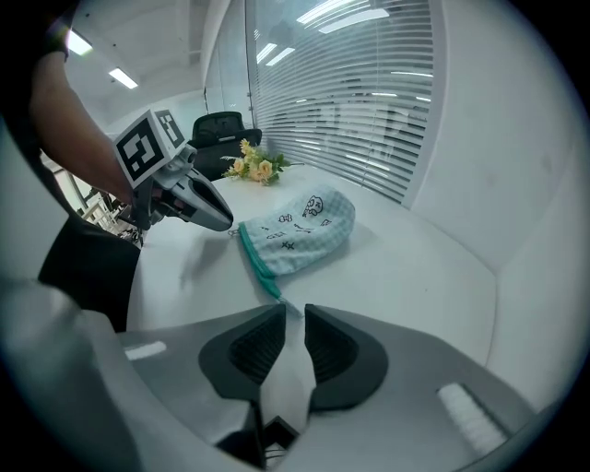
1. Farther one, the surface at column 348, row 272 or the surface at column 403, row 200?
The surface at column 403, row 200 is further away.
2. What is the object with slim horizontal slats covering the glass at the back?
It is a window blind.
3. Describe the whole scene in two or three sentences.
A white table in an office-like room holds a pale, checked fabric item with a teal edge and a bunch of yellowish flowers. A person's arm reaches in from the left with a gripper device carrying black-and-white square markers, while another gripper's dark jaws fill the foreground. Behind the table are a black chair and a glass panel with blinds.
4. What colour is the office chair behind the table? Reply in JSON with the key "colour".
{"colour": "black"}
